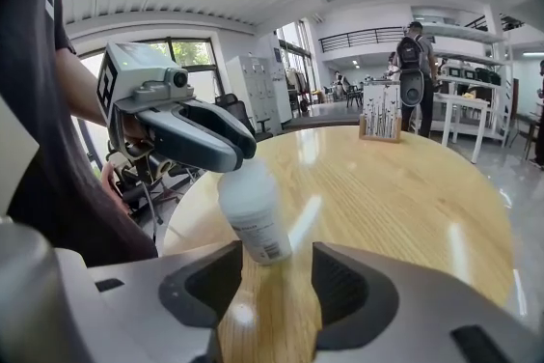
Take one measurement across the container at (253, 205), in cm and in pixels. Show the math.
True size: about 3.8 cm
Opposite edges: (229, 222), (278, 205)
Size in the image = sqrt((278 - 229)^2 + (222 - 205)^2) = 52 px
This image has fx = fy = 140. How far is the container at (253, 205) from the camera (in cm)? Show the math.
Depth = focal length * true size / size in the image = 140 * 3.8 / 52 = 10.2 cm
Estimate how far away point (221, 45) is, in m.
2.377
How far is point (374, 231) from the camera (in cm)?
13.2
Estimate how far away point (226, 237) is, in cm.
17.1
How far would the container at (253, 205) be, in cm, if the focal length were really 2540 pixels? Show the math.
Depth = focal length * true size / size in the image = 2540 * 3.8 / 52 = 185.6 cm
